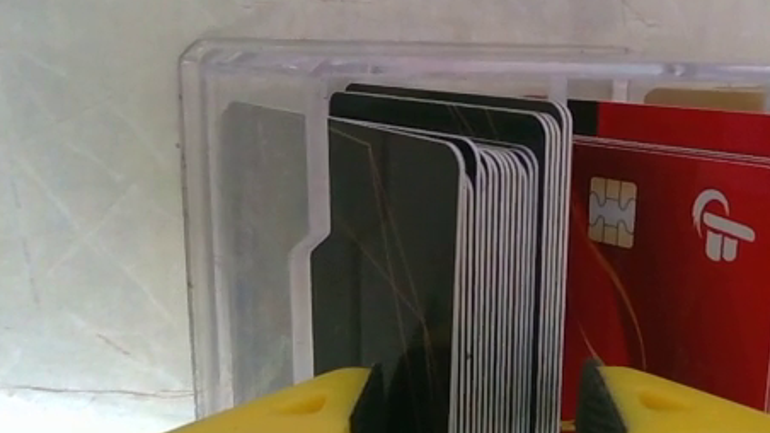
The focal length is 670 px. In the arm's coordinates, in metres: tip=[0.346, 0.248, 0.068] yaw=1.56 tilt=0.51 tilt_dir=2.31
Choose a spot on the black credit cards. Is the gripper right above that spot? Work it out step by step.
Black credit cards: pixel (447, 302)
Where the gripper would land: (483, 403)
Offset right in the image ~ -0.006 m
Offset up in the image ~ 0.016 m
Image right, in the arm's axes = (cos(yaw), sin(yaw)) = (cos(1.56), sin(1.56)) = (0.011, 1.000)
Image up, in the arm's axes = (-sin(yaw), cos(yaw)) = (-1.000, 0.011)
Move = offset right * image right + offset up * image up = -0.006 * (0.011, 1.000) + 0.016 * (-1.000, 0.011) = (-0.016, -0.006) m
Goal = tip + move = (0.346, 0.248) + (-0.016, -0.006) = (0.330, 0.242) m
Distance to move = sqrt((-0.016)**2 + (-0.006)**2) = 0.017 m
Lined up (within 0.02 m)? 0.017 < 0.02, so yes
